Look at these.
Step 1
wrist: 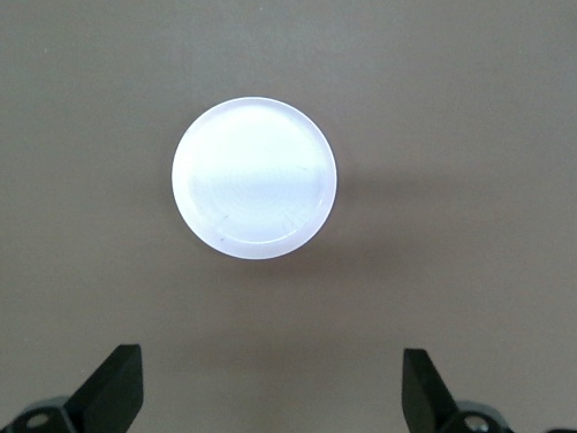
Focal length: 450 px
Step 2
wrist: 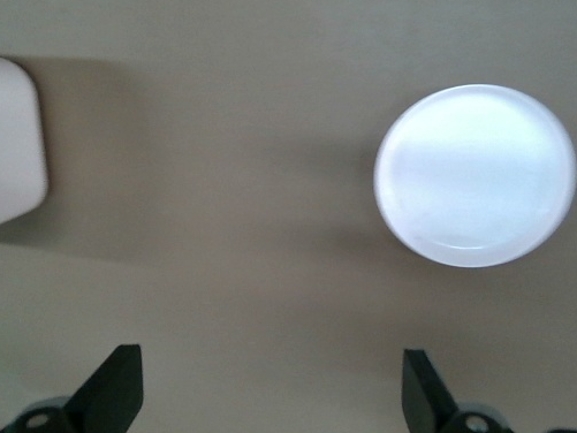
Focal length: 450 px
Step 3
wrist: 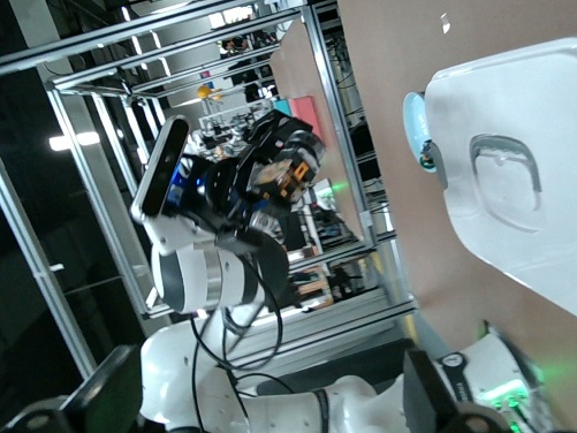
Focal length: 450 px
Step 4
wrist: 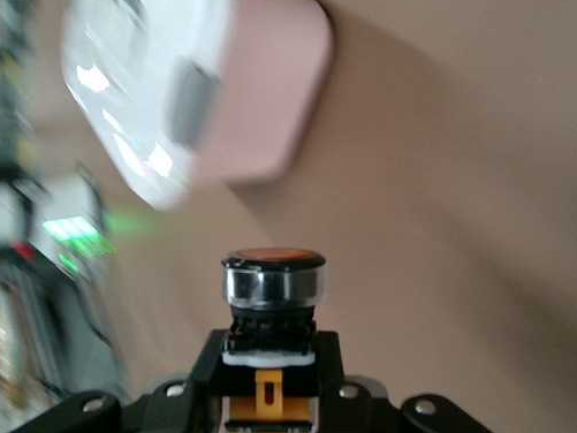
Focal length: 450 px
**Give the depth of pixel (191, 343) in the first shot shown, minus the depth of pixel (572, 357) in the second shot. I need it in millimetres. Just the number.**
101

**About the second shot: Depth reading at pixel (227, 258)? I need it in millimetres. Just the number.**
553

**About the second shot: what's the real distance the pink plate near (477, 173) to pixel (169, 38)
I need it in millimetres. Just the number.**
363

